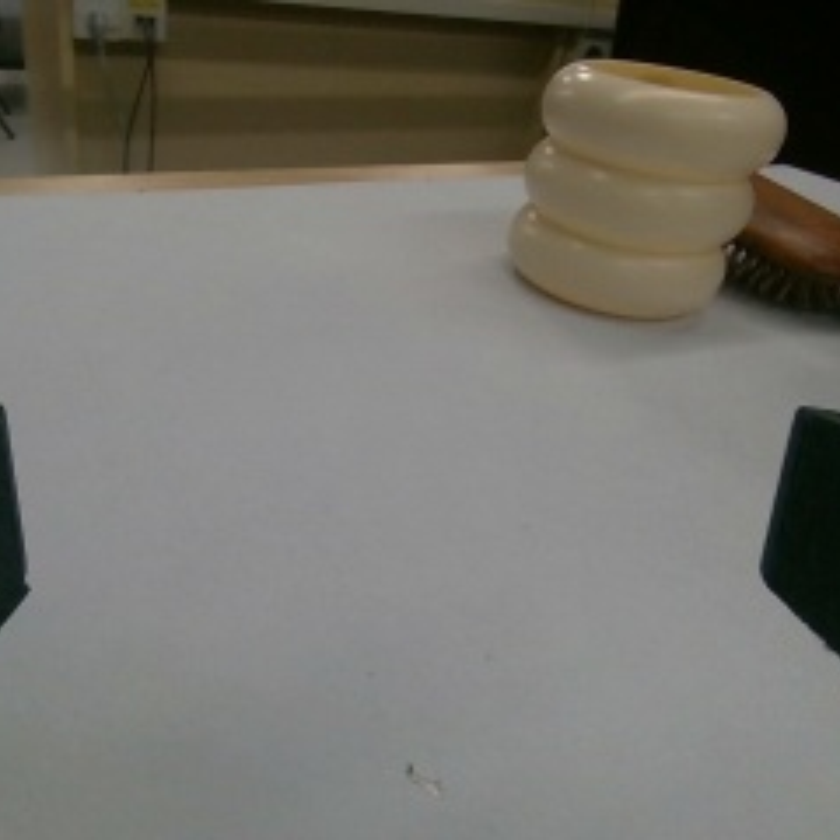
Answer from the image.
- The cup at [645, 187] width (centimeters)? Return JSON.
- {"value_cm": 10.0}
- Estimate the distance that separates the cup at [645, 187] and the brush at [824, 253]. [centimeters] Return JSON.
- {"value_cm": 11.6}
